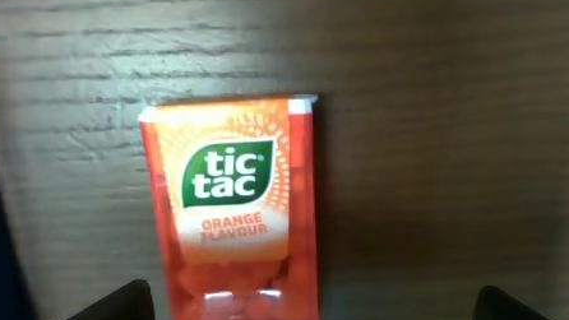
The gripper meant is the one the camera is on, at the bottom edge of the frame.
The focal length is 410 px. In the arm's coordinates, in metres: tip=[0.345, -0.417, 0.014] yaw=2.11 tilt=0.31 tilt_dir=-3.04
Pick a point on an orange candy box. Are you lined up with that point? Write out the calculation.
Orange candy box: pixel (237, 221)
Going straight down, the gripper lands at: (303, 295)
Offset right in the picture ≈ -0.016 m
Offset up in the picture ≈ 0.020 m
Picture right, in the arm's axes = (cos(yaw), sin(yaw)) = (cos(2.11), sin(2.11)) = (-0.513, 0.858)
Picture up, in the arm's axes = (-sin(yaw), cos(yaw)) = (-0.858, -0.513)
Move = offset right · picture right + offset up · picture up = -0.016 · (-0.513, 0.858) + 0.020 · (-0.858, -0.513) = (-0.009, -0.024) m
New position = tip + move = (0.345, -0.417) + (-0.009, -0.024) = (0.336, -0.441) m
Distance to move = √((-0.009)² + (-0.024)²) = 0.026 m
Lined up (within 0.02 m)? 0.026 ≥ 0.02, so no
